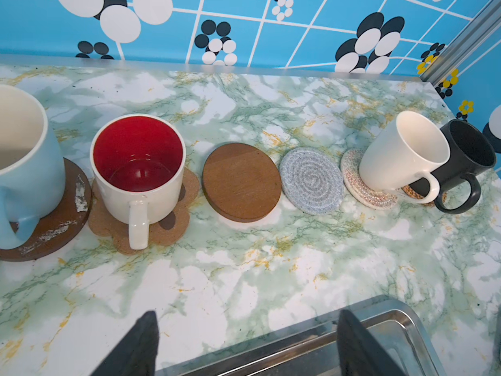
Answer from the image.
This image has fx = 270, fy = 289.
- To put the black cup dead centre, is aiming the camera a bit more to the left the correct fix?
- no
- If the robot turns its camera a little to the left, does the black cup move toward the middle of the view?
- no
